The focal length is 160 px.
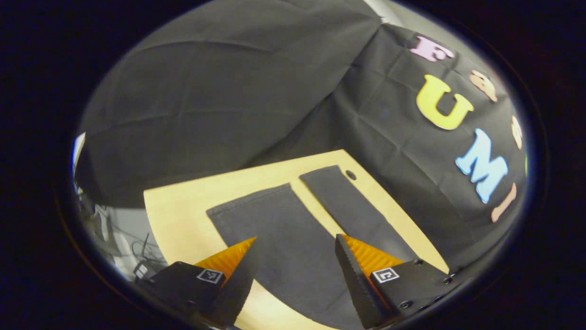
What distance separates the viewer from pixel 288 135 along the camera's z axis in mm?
1407

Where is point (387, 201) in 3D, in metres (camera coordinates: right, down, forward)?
(0.493, 0.214, 0.664)

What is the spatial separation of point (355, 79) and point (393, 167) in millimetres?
837

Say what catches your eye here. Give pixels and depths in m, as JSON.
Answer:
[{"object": "table", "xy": [182, 218], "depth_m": 0.258}]

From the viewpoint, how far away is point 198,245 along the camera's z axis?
0.23 m

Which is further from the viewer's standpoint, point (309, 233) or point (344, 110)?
point (344, 110)

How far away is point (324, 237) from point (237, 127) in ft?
3.09

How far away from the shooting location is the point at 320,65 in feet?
2.94

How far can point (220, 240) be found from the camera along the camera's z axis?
0.27 meters

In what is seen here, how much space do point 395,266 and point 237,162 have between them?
4.276 feet

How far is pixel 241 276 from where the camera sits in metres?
0.07

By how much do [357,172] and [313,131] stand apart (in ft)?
2.38

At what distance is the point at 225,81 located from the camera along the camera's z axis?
70.3 centimetres

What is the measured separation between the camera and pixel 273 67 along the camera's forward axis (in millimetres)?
782

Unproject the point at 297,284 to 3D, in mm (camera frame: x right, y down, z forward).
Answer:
(8, 306, 244)

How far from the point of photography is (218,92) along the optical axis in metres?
0.73

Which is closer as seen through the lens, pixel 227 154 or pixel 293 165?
pixel 293 165

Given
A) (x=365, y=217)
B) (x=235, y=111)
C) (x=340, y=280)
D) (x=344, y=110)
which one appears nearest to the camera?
(x=340, y=280)
